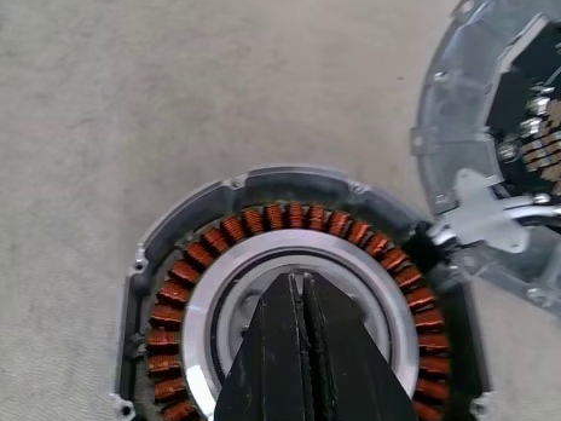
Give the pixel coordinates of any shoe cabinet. not in frame
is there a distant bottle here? no
The spot at pixel <533, 248> and the spot at pixel <504, 71>: distance in m? 0.042
Distance of the spot at pixel <192, 415> from camera < 0.07 metres? no
